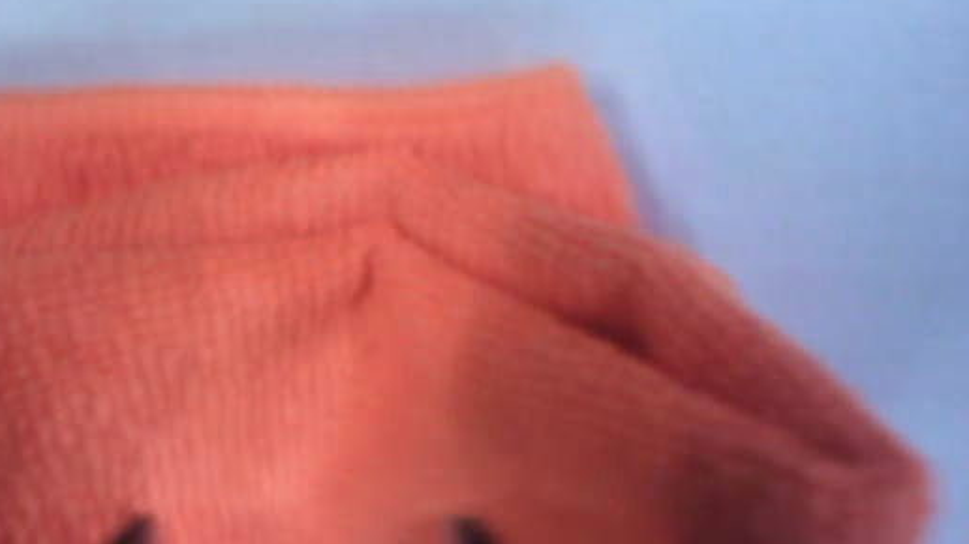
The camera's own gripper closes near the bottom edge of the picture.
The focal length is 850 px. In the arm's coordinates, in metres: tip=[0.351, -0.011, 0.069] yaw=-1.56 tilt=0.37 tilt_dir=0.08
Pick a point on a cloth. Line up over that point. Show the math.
Cloth: at (299, 325)
Going straight down, the gripper lands at: (328, 407)
Offset right in the image ≈ -0.004 m
Offset up in the image ≈ 0.013 m
Image right, in the arm's axes = (cos(yaw), sin(yaw)) = (cos(-1.56), sin(-1.56)) = (0.011, -1.000)
Image up, in the arm's axes = (-sin(yaw), cos(yaw)) = (1.000, 0.011)
Move = offset right × image right + offset up × image up = -0.004 × (0.011, -1.000) + 0.013 × (1.000, 0.011) = (0.013, 0.004) m
Goal = tip + move = (0.351, -0.011) + (0.013, 0.004) = (0.364, -0.007) m
Length of the move = √(0.013² + 0.004²) = 0.014 m
Lined up already (within 0.02 m)? 0.014 < 0.02, so yes
